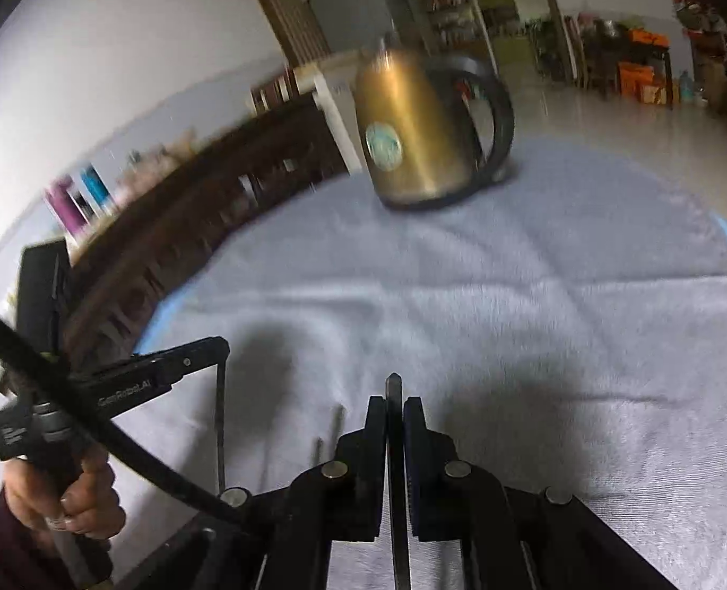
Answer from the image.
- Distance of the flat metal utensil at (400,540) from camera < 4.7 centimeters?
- No.
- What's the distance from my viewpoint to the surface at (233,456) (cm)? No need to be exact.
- About 24 centimeters.
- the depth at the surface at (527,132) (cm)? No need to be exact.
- About 193 centimeters.
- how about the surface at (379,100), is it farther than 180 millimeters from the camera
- Yes.
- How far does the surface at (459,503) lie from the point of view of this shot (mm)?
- About 67 millimeters.
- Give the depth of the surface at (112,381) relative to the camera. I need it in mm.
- About 118 millimeters.
